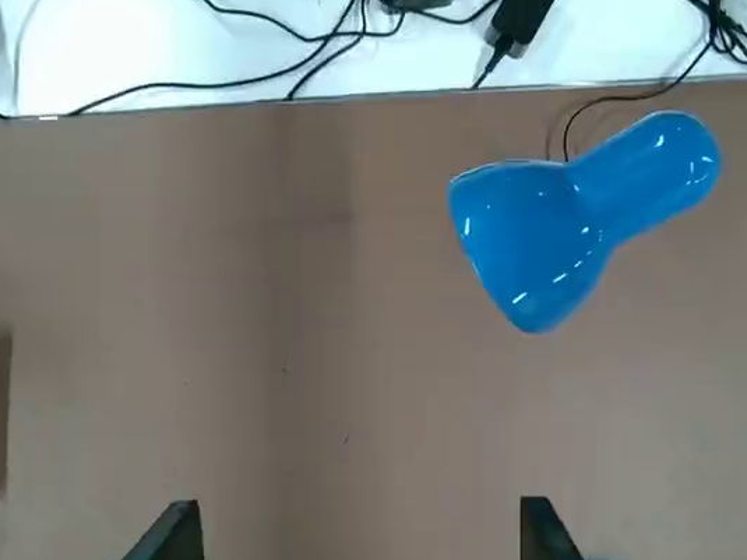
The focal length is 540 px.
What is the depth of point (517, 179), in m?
0.293
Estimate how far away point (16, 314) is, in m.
0.577
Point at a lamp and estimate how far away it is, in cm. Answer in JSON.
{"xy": [541, 225], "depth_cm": 28.7}
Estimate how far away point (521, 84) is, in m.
0.620
